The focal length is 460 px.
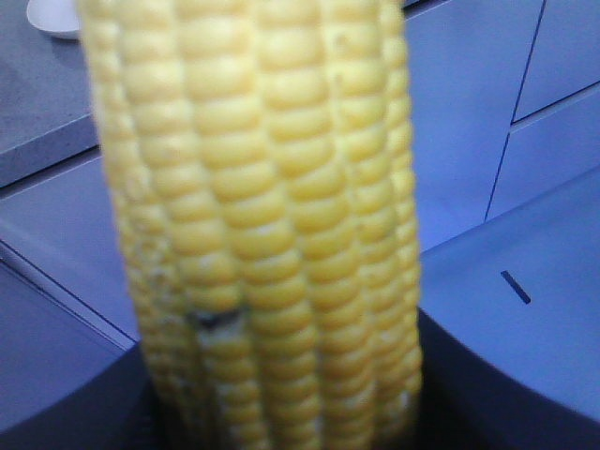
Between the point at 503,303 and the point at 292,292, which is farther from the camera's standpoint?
the point at 503,303

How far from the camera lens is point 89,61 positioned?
0.225ft

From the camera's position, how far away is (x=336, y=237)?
6.9cm

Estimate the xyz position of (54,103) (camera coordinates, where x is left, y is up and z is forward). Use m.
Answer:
(0.269, 0.120, 0.541)

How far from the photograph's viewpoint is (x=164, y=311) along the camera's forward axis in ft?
0.24

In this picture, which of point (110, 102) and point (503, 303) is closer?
point (110, 102)

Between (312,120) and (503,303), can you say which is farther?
(503,303)

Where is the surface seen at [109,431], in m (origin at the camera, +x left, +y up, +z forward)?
(0.024, -0.031, 0.064)

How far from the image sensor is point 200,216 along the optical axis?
0.07 metres

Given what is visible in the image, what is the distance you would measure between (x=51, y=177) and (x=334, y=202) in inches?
19.80

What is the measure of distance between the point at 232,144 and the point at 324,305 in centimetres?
2.8

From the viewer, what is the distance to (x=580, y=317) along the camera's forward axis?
1.09 meters

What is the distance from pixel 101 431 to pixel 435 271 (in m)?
1.28

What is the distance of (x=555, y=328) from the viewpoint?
1.08 m

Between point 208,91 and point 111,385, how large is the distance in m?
0.05

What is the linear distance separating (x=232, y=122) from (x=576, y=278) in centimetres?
129.7

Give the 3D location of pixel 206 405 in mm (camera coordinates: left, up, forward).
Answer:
(13, -33, 77)

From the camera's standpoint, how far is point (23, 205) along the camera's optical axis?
509 mm

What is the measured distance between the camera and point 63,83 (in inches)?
21.69

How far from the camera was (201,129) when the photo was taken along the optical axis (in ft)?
0.21
